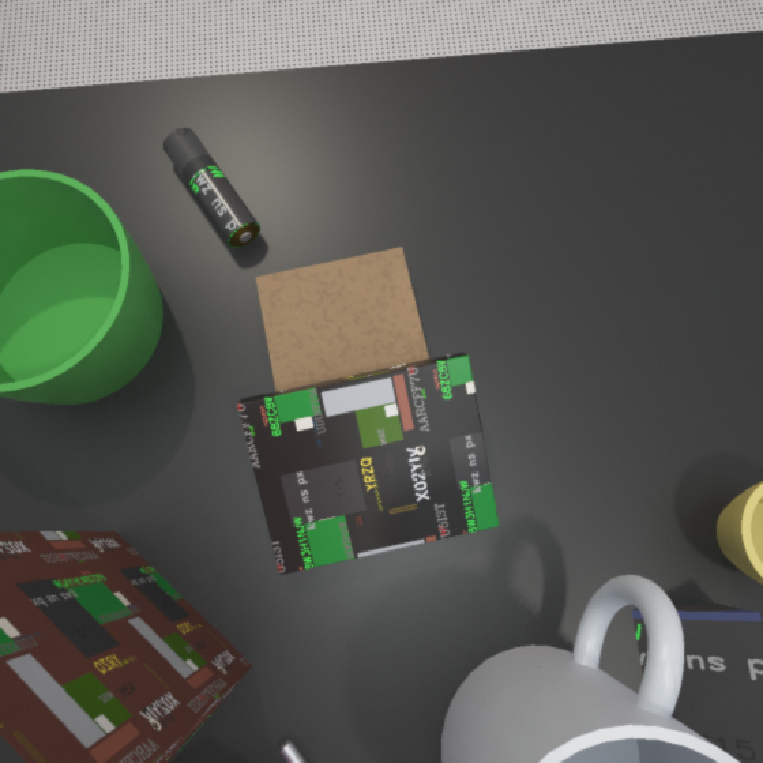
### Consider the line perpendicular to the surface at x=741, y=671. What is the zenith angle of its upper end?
about 44°

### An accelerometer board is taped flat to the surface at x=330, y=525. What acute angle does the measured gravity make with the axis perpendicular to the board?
about 24°

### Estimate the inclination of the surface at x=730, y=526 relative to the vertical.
about 12°

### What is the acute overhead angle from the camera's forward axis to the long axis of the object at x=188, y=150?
about 31°

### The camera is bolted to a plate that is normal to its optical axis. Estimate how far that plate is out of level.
about 14°

